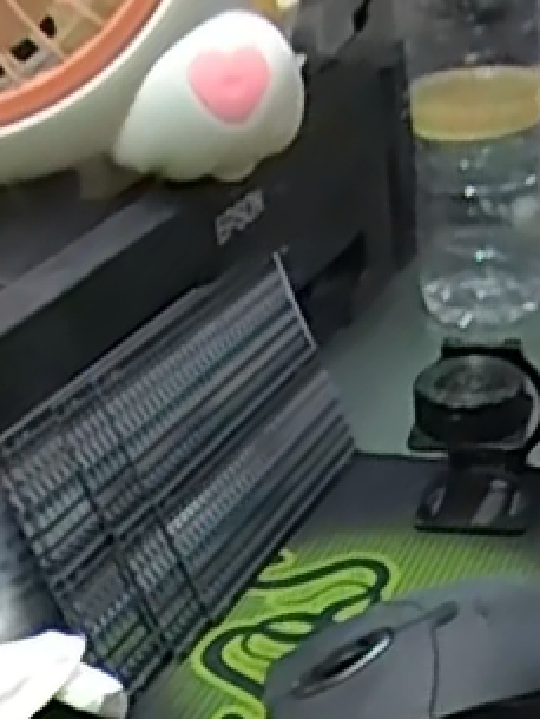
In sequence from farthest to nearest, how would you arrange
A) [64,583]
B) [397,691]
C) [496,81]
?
[496,81]
[64,583]
[397,691]

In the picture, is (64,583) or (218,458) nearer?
(64,583)

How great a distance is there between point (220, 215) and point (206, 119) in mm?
56

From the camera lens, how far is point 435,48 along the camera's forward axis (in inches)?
23.98

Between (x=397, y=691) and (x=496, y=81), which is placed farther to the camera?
(x=496, y=81)

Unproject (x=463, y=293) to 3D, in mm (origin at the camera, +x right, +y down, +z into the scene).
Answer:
(98, -33, 668)

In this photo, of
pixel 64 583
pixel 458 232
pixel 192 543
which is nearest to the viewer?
pixel 64 583

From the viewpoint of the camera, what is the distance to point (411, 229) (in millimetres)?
675

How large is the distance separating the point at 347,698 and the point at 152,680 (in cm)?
8.0

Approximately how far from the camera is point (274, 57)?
46.0 cm

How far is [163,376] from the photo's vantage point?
44.2 cm

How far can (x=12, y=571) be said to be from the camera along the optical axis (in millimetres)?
387

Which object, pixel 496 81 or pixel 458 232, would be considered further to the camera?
pixel 458 232

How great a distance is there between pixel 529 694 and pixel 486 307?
0.337 m

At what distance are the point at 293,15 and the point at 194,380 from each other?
1.030 feet

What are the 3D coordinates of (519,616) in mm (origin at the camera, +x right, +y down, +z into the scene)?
(70, 71, 360)

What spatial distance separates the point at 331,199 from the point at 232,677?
0.300 metres

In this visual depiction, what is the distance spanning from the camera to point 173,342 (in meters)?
0.450

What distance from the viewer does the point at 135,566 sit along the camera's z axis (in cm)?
41.1

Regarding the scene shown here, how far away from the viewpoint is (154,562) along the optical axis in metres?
0.417

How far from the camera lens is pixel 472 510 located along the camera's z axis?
493 mm

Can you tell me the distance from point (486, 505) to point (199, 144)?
6.64 inches

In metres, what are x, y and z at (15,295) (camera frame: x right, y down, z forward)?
(-0.073, -0.018, 0.390)
